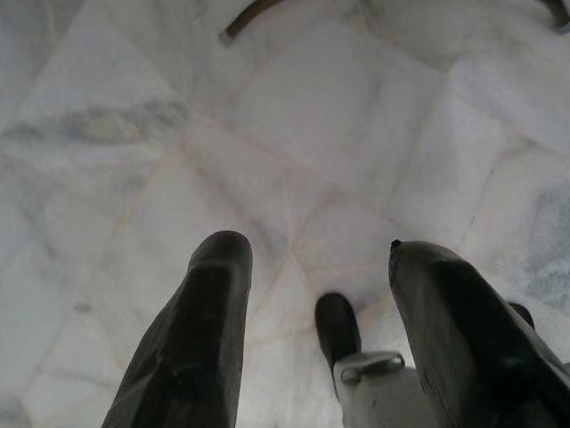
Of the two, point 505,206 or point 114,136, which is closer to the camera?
point 505,206

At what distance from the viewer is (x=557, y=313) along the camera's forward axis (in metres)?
0.628

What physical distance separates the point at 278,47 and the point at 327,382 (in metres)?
0.646

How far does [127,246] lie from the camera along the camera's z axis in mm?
698

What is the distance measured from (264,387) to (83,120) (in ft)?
2.109

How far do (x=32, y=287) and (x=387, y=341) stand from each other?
0.695 metres

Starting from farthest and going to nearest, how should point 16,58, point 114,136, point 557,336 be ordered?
point 16,58 → point 114,136 → point 557,336

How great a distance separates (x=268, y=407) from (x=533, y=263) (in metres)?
0.546

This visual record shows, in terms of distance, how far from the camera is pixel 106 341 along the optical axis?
2.242 ft

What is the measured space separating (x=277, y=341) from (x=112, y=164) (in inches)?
18.68

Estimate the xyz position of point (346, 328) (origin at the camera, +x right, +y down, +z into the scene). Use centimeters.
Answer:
(10.3, 19.8, 61.8)

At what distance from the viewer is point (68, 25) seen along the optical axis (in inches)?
31.74

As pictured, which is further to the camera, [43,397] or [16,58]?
[16,58]

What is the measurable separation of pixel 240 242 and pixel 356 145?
594mm

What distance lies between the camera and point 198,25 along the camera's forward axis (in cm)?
73.5

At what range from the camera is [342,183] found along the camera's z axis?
677mm

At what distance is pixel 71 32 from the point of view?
798 mm

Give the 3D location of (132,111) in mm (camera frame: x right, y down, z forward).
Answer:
(-317, -210, 727)

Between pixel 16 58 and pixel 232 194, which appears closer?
pixel 232 194

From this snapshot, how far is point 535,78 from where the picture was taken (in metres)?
0.675

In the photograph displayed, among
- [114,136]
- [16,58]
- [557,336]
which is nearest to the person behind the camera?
[557,336]

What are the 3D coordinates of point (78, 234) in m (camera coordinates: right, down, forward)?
(-0.415, 0.042, 0.707)

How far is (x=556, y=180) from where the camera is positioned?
0.653 m
